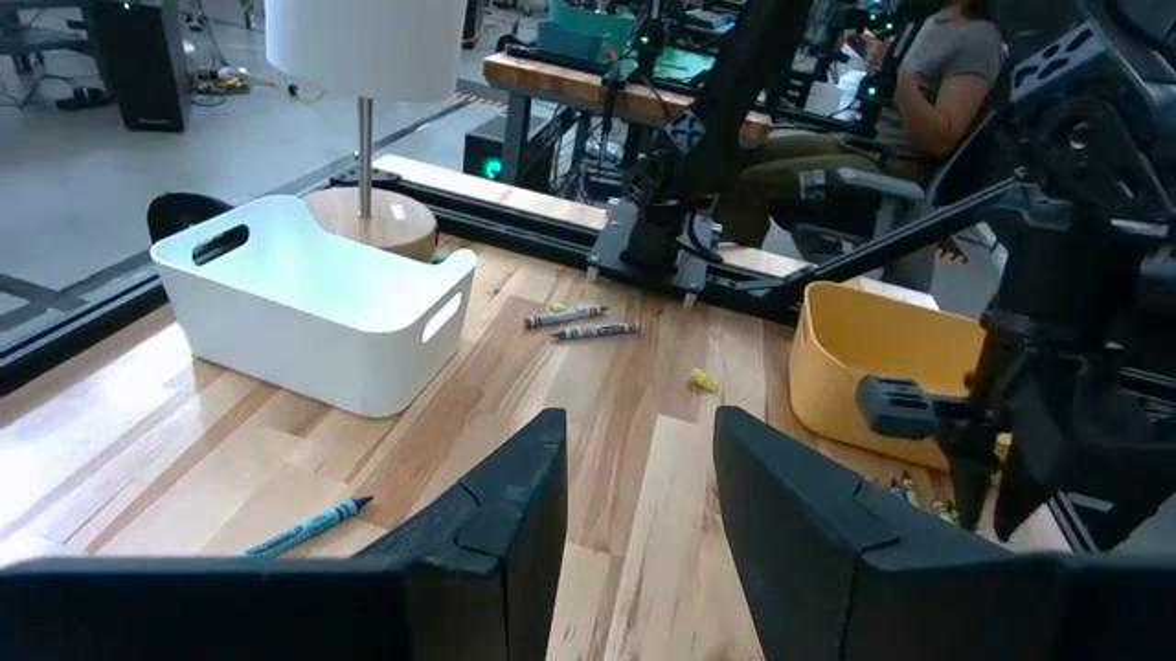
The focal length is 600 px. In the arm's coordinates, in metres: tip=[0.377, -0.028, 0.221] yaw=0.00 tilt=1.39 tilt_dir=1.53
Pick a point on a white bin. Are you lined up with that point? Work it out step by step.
White bin: pixel (333, 318)
Where the gripper would land if lowered straight down: below the picture
Error right in the picture ≈ -0.150 m
Error up in the picture ≈ 0.242 m
Picture right, in the arm's axes = (cos(yaw), sin(yaw)) = (cos(0.00), sin(0.00)) = (1.000, 0.000)
Picture up, in the arm's axes = (-sin(yaw), cos(yaw)) = (0.000, 1.000)
Move = error right × picture right + error up × picture up = -0.150 × (1.000, 0.000) + 0.242 × (0.000, 1.000) = (-0.150, 0.242) m
New position = tip + move = (0.377, -0.028) + (-0.150, 0.242) = (0.227, 0.214) m
Distance to move = √((-0.150)² + 0.242²) = 0.285 m
Lined up (within 0.02 m)? 0.285 ≥ 0.02, so no
